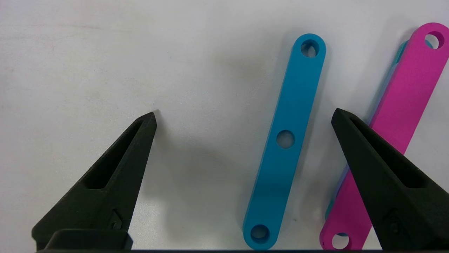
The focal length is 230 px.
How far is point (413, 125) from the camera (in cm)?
11.3
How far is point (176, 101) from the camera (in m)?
0.129
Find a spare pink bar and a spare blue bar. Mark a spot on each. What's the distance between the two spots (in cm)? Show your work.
Spare pink bar: at (403, 115), depth ~ 11.4 cm
Spare blue bar: at (288, 140), depth ~ 12.4 cm
Offset across the image ~ 5.7 cm
Depth offset = 12.4 - 11.4 = 1.0 cm
Straight-line distance = sqrt(offset across the image**2 + depth offset**2) = sqrt(5.7**2 + 1.0**2) = 5.8 cm
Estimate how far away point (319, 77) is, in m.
0.121
